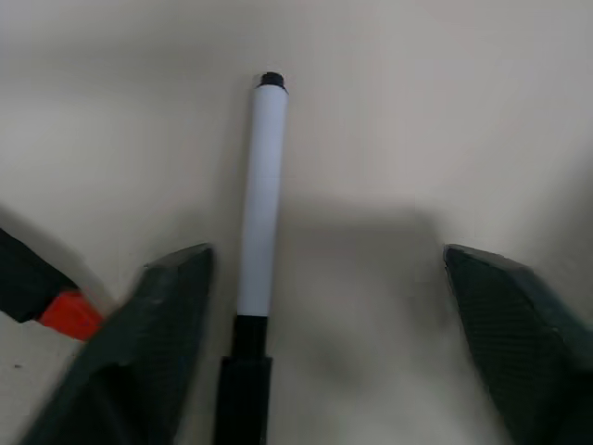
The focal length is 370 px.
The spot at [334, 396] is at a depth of 9 centimetres.
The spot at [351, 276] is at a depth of 10 centimetres.
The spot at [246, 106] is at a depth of 11 centimetres.
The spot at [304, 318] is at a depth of 9 centimetres.
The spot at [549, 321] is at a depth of 6 centimetres.
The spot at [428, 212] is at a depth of 10 centimetres.
